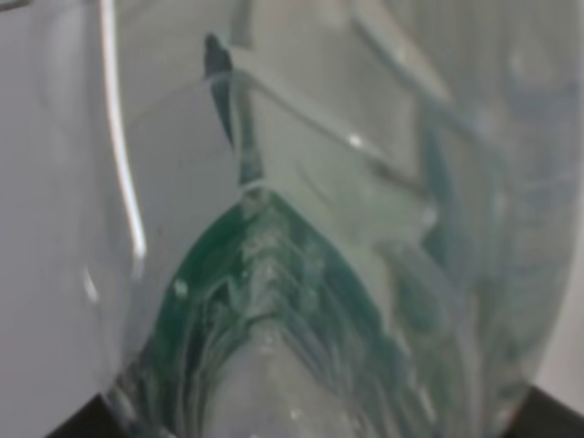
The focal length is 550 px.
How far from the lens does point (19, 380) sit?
0.292 meters

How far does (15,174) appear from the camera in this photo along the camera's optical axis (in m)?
0.302

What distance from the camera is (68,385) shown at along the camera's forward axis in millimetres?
291

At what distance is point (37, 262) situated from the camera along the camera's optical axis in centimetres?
29.8

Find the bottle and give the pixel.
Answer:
(265, 300)

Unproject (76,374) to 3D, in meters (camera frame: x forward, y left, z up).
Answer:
(0.292, 0.112, -0.083)

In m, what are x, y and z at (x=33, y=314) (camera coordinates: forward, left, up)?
(0.295, 0.136, -0.052)

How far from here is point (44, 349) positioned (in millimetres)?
294

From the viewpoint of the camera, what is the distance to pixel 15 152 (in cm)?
30.3

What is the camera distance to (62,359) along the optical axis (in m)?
0.293

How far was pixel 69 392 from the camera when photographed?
291mm
